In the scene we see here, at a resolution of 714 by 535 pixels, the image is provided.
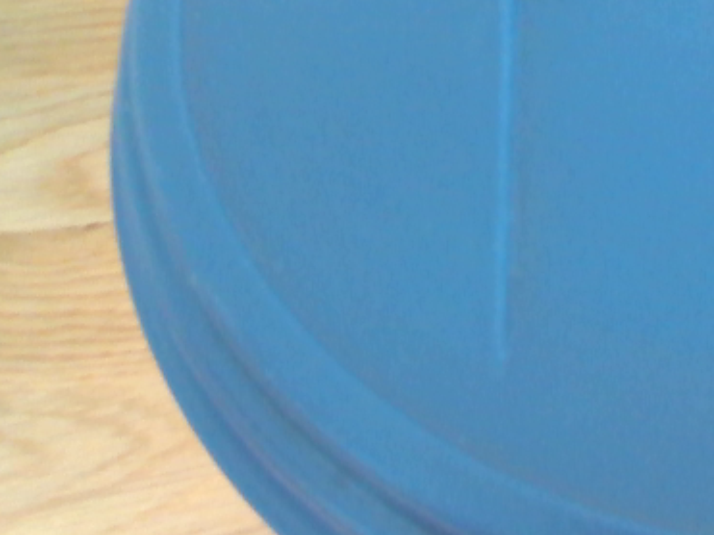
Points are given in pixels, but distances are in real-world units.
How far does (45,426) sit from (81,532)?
3.1cm

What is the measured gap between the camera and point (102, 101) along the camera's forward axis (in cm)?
35.9

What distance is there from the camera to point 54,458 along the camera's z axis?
313 millimetres

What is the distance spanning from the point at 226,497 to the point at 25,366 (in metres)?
0.068

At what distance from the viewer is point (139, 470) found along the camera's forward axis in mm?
310

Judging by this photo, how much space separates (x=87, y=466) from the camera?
1.023ft

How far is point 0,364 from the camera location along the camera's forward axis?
327 millimetres

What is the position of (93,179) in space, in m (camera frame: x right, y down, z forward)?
(-0.076, -0.026, 0.348)

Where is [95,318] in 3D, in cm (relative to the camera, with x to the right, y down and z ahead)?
(-7.1, 1.4, 32.9)

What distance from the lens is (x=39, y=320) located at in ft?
1.086

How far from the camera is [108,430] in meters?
0.315

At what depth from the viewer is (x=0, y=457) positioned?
31.5 cm
